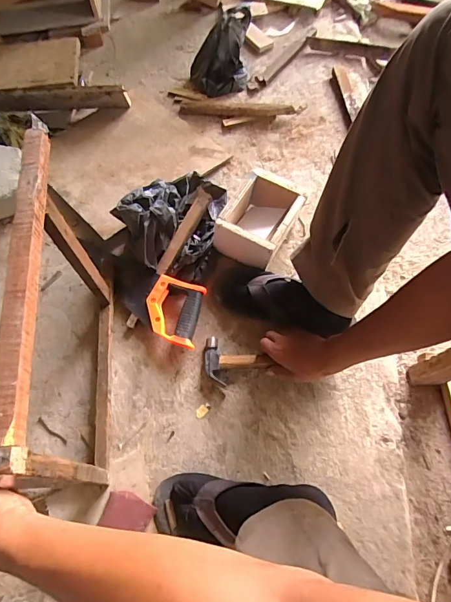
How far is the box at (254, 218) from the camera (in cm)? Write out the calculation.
Opposite edges: (281, 177), (232, 259)
Real span ≈ 19.5 cm
Span in pixels = sqrt((281 - 232)^2 + (259 - 177)^2) = 96 px
Focal length ≈ 380 px
Depth = focal length * real span / span in pixels = 380 * 19.5 / 96 = 77.2 cm
